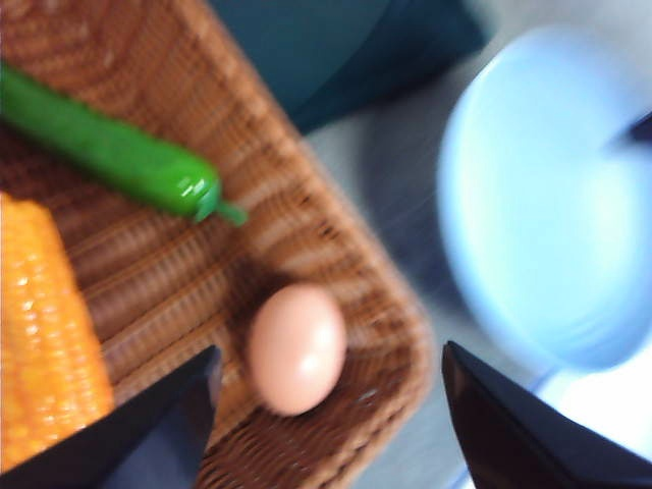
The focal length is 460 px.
Between the woven wicker basket @ [357, 265] and the point at [117, 68], the distance is 16.5 cm.
The straight-line distance between the point at [384, 423] and the point at [305, 237] is 9.2 cm.
The distance between the lens and the woven wicker basket @ [357, 265] is 21.9 cm.
Going straight from the point at [229, 224] to the point at [332, 425] covers 11.3 cm.
The point at [384, 423] is at a depth of 20.2 cm.
The scene depth at the point at [332, 425] is 20.8 cm.
The photo places the point at [305, 237] at a depth of 22.7 cm.
Of the two, the point at [613, 366] and the point at [229, 224], the one nearest the camera is the point at [229, 224].
